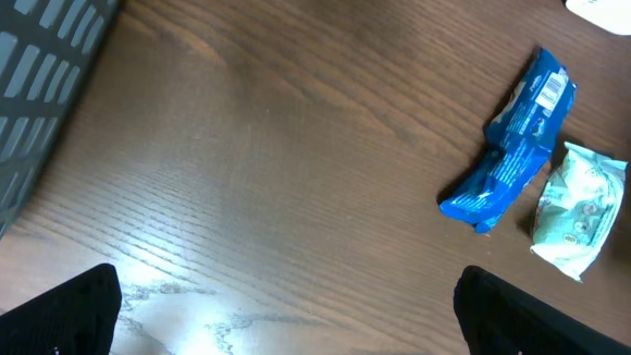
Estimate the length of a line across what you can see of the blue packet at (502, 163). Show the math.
Real size ≈ 16.0 cm
Opposite edges: (464, 220), (566, 72)
Size in pixels = sqrt((566 - 464)^2 + (220 - 72)^2) = 180 px
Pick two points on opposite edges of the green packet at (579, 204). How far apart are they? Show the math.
Real size ≈ 11.3 cm
Opposite edges: (553, 264), (601, 155)
Size in pixels = sqrt((601 - 553)^2 + (264 - 155)^2) = 119 px
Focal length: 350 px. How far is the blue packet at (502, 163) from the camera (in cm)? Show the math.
Distance from the camera = focal length * real size / size in pixels = 350 * 16.0 / 180 = 31.1 cm
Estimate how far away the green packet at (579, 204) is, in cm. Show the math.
Distance from the camera = focal length * real size / size in pixels = 350 * 11.3 / 119 = 33.2 cm
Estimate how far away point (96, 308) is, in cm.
8.8
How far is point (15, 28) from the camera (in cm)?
16.1
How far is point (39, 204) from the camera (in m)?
0.271
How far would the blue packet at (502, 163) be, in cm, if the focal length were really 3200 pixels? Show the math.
Distance from the camera = focal length * real size / size in pixels = 3200 * 16.0 / 180 = 284.4 cm
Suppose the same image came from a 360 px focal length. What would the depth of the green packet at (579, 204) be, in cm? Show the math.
Distance from the camera = focal length * real size / size in pixels = 360 * 11.3 / 119 = 34.2 cm
